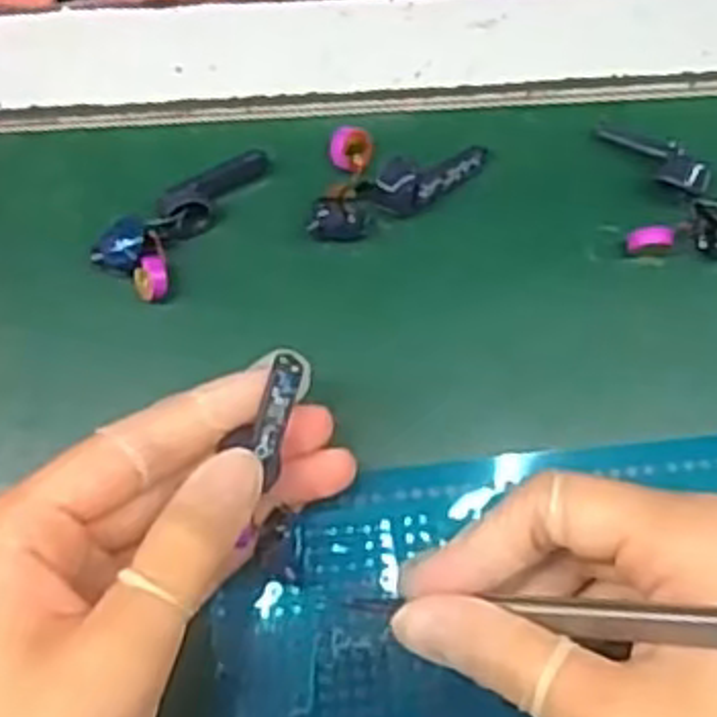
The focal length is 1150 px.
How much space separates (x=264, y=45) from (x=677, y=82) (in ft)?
0.404

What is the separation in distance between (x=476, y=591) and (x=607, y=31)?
0.566 feet

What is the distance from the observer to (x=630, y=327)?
31.8 centimetres

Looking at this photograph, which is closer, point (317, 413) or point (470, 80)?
point (317, 413)

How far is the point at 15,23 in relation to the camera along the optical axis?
343 millimetres

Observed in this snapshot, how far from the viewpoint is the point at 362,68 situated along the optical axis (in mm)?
336

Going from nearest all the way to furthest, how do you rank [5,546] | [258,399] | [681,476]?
[5,546] < [258,399] < [681,476]

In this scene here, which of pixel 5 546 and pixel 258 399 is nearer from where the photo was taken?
pixel 5 546

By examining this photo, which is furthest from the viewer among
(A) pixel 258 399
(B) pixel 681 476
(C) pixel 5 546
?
(B) pixel 681 476

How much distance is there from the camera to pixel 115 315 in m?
0.325

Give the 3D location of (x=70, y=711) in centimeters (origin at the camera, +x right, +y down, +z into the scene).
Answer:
(-5.7, 7.0, 23.2)

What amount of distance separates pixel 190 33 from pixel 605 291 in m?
0.144

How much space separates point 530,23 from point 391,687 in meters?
0.193

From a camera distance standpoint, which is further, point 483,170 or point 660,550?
point 483,170

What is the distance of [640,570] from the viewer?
25.0 cm

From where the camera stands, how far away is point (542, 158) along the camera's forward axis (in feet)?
1.079

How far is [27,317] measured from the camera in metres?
0.325

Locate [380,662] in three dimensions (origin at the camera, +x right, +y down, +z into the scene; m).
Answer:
(0.006, 0.077, 0.298)

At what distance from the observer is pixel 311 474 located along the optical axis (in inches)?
11.20

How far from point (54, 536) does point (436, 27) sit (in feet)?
0.606

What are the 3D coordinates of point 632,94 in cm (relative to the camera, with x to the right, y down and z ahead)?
(8.1, -7.8, 33.6)

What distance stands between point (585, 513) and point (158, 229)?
141 millimetres

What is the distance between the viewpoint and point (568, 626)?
0.259m
